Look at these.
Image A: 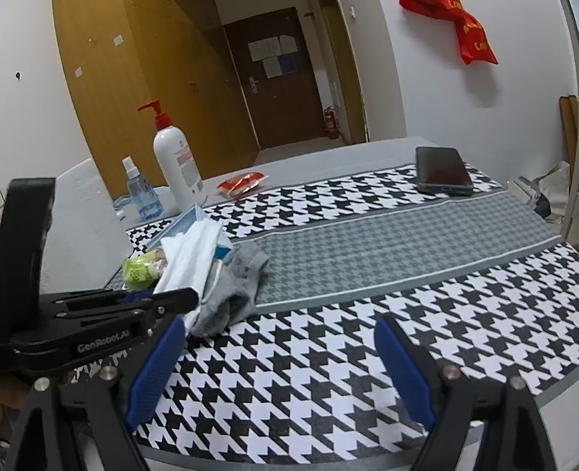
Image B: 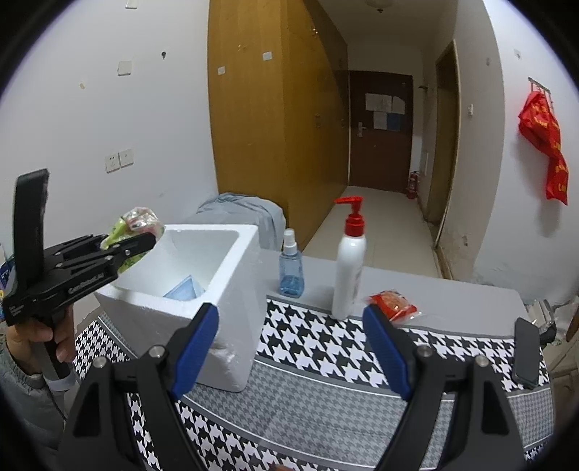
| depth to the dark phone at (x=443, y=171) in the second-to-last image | 313 mm. |
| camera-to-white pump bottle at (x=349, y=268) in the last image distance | 299 mm. |
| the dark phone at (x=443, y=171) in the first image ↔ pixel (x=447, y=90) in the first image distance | 1132 mm. |
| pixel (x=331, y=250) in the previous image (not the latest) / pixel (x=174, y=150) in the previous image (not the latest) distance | 289 mm. |
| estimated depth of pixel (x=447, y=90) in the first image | 1020 mm. |
